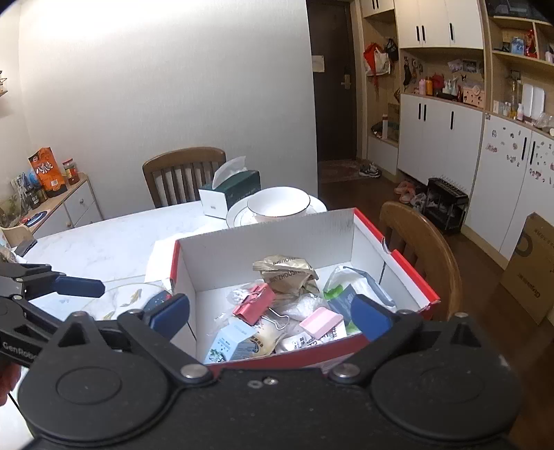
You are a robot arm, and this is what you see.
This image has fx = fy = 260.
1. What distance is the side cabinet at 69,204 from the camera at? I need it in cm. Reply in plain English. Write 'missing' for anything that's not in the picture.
The depth is 94.3cm.
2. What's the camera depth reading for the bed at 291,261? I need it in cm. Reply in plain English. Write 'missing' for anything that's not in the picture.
missing
